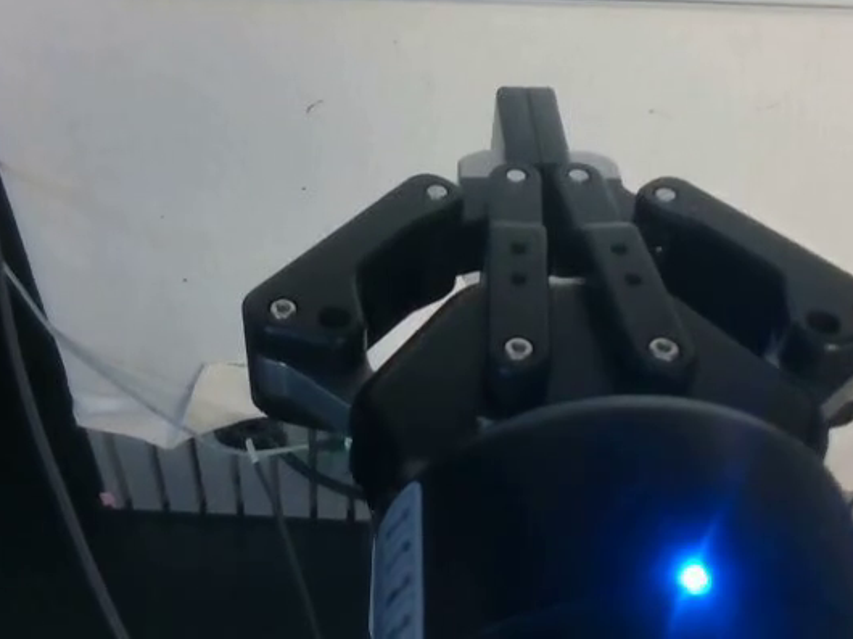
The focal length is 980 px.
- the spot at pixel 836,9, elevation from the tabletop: 0 centimetres.
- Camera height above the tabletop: 51 centimetres.
